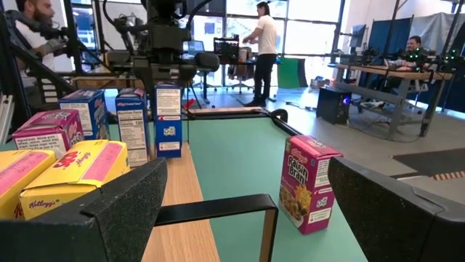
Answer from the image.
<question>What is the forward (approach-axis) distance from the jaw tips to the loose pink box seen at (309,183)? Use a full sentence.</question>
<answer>Only counting the approach direction, the loose pink box seen at (309,183) is forward of the fingertip plane by 171 millimeters.</answer>
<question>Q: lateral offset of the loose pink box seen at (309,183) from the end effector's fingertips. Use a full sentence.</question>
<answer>Compared with the fingertips, the loose pink box seen at (309,183) sits off to the side by 92 millimeters to the right.</answer>
